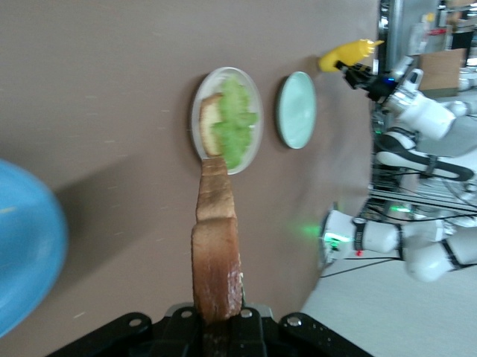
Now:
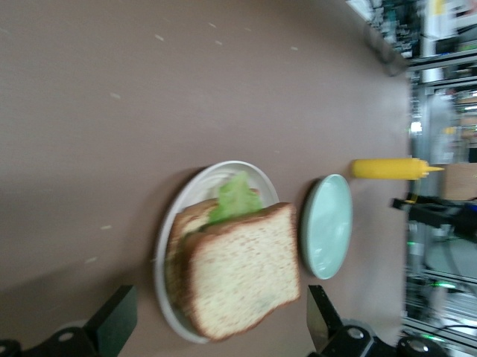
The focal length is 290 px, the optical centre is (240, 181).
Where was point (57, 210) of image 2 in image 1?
[144, 101]
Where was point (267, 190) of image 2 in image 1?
[250, 85]
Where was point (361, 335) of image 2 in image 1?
on the gripper
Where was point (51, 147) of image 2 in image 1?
[136, 68]
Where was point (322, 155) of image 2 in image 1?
[290, 57]
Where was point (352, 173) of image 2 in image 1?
[319, 68]
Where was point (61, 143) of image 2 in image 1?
[139, 65]
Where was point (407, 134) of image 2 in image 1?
[375, 28]
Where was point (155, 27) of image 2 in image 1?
out of view
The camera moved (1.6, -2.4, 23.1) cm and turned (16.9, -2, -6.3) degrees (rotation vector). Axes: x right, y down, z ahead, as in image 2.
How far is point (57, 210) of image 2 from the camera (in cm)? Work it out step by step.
Same point in image 1: (144, 101)
Lens distortion: small
Without the rotation = (144, 101) rotated by (-16.9, 2, 6.3) degrees = (163, 180)
Shift in x = 163 − 57 = 106 px
Pixels from centre = 163 − 240 = -77 px
Depth = (focal length × move right − pixels from centre × move ahead) ÷ shift = (290 × 1.6 − (-77) × 23.1) ÷ 106 = (464 − (-1778.7)) ÷ 106 = 2242.7 ÷ 106 = 21.2 cm
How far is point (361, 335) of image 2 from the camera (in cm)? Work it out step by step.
Same point in image 1: it moves with the camera, so can't triangulate
Depth by eye ≈ 10.1 cm
